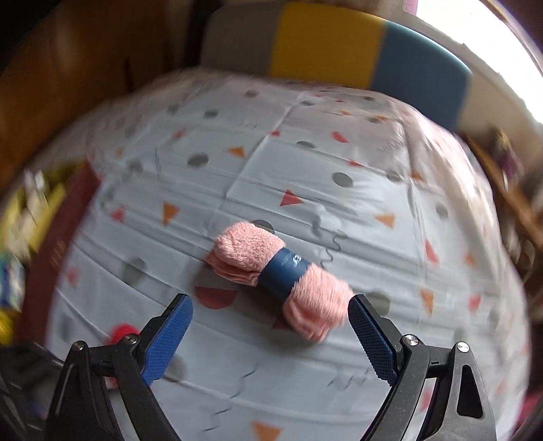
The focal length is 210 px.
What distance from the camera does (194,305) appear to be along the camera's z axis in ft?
0.540

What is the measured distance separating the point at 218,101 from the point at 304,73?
43.0 cm

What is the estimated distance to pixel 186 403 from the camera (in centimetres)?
11.7

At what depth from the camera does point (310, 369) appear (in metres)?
0.143

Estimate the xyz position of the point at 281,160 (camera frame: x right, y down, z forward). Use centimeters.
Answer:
(1.6, -10.5, 27.5)

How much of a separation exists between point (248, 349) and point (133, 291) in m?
0.118

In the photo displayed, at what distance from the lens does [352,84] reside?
54.2 cm

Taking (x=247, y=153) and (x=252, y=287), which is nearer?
(x=252, y=287)

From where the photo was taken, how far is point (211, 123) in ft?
1.096

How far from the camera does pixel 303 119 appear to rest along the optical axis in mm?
368

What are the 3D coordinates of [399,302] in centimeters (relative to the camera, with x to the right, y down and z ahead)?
(13.2, 6.7, 17.6)

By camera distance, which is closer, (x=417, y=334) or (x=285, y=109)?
(x=417, y=334)

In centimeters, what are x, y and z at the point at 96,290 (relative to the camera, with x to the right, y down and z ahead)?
(-17.8, 5.5, 15.3)

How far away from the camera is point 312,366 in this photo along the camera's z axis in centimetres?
14.5

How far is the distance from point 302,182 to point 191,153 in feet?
0.544

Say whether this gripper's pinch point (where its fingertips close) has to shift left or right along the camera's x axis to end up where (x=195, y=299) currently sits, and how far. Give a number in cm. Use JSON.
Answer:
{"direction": "left", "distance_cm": 6.6}

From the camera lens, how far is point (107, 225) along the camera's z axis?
19.5cm

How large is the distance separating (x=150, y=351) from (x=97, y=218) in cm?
23.1

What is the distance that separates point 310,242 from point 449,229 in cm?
23.0

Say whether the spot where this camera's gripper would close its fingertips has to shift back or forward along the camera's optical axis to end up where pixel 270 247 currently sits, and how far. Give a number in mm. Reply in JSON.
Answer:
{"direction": "forward", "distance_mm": 30}

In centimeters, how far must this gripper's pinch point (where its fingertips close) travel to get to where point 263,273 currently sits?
2.6

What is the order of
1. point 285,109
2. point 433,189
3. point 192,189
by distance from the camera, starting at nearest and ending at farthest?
point 192,189, point 433,189, point 285,109

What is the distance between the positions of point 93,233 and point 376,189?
376 millimetres

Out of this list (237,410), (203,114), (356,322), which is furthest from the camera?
(203,114)

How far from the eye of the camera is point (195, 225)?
20.7cm

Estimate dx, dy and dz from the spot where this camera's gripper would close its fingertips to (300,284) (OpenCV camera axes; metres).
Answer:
(0.020, -0.002, 0.017)
